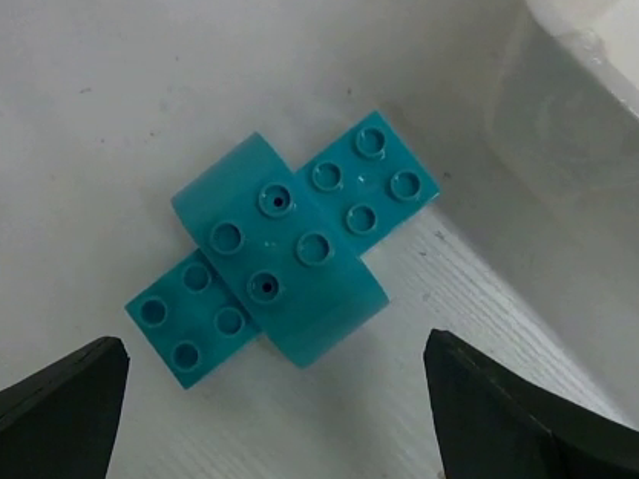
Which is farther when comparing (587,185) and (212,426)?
(212,426)

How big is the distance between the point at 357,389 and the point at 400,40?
0.12 meters

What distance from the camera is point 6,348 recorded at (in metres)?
0.20

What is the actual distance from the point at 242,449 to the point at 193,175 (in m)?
0.09

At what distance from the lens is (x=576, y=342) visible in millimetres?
198

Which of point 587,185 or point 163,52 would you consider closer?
point 587,185

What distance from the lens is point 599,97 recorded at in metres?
0.12

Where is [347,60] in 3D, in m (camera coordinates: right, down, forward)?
(0.009, -0.061, 0.209)

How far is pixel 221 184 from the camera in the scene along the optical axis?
0.16m

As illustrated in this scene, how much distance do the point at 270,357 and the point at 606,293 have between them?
112 mm

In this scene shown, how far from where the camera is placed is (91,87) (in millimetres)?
212

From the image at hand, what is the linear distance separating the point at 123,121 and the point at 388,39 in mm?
95

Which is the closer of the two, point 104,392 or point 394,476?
point 104,392

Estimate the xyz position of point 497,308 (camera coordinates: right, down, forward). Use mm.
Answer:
(58, 23, 200)

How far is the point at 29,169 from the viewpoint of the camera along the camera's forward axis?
21.0cm

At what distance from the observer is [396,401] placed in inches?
7.80

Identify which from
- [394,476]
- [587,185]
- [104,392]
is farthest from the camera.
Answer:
[394,476]

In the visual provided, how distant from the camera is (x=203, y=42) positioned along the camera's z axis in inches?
8.32

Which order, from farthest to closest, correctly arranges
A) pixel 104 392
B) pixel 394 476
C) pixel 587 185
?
1. pixel 394 476
2. pixel 587 185
3. pixel 104 392

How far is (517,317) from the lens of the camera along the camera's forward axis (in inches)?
7.84

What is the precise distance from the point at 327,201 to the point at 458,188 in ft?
0.17

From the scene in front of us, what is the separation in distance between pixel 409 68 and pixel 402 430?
121 millimetres

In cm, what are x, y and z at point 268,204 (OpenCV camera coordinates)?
(-1.3, -0.9, 15.7)
